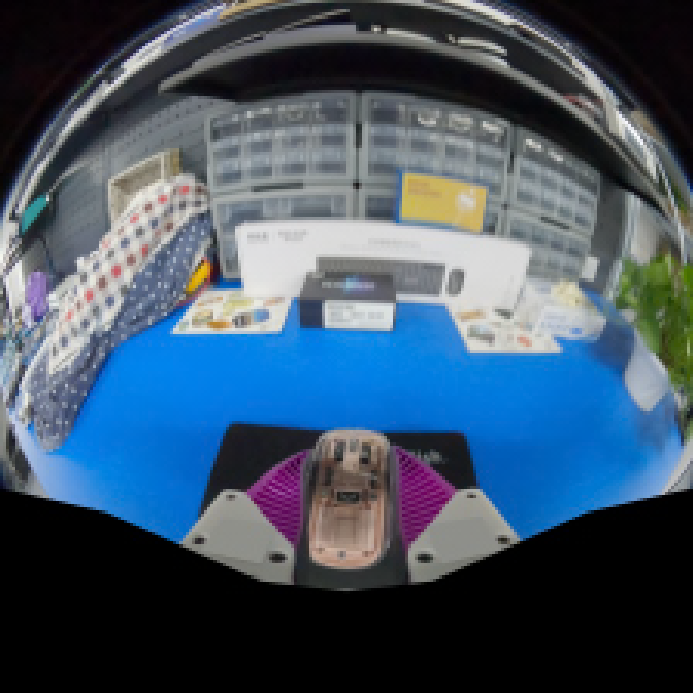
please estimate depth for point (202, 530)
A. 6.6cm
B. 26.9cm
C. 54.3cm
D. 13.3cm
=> A
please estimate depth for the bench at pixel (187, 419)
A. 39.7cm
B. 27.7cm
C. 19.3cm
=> B
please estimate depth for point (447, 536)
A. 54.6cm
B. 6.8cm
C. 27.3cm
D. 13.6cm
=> B
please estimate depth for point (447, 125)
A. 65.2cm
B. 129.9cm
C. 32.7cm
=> C
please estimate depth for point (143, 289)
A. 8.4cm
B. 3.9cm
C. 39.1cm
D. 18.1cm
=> C
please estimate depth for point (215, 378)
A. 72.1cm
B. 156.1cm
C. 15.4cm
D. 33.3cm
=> D
